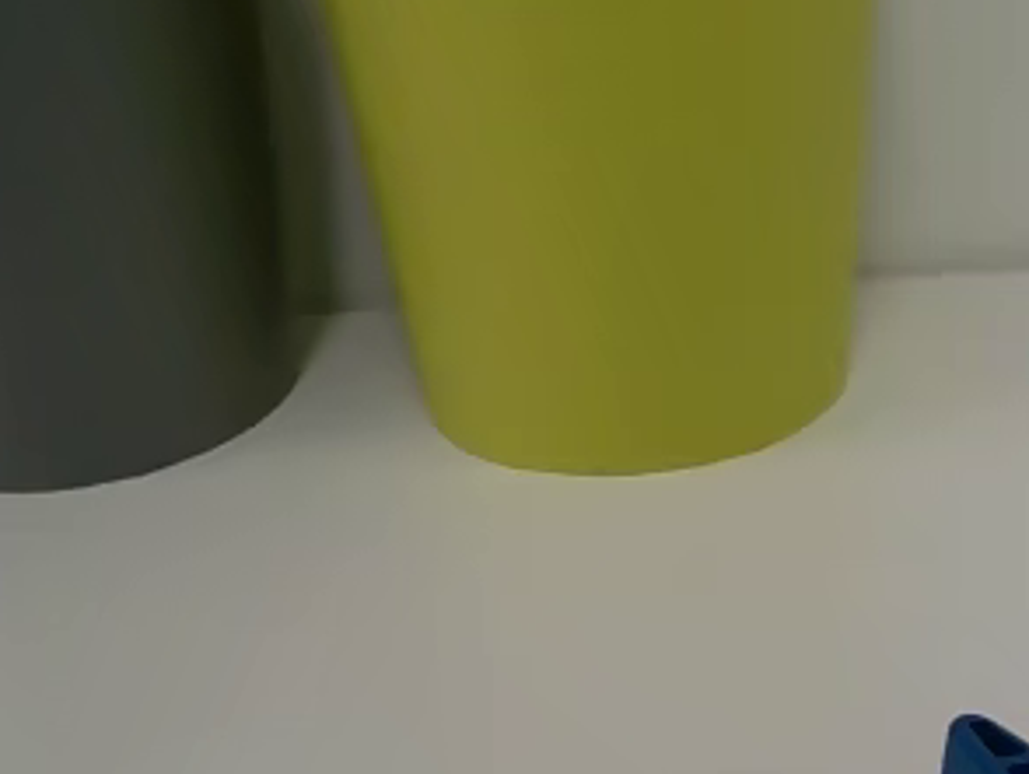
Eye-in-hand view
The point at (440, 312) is 5 cm above the table.
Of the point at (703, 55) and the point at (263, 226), the point at (263, 226) is lower.
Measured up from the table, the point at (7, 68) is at 15 cm.
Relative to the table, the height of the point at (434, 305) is 6 cm.
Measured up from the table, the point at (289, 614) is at 0 cm.
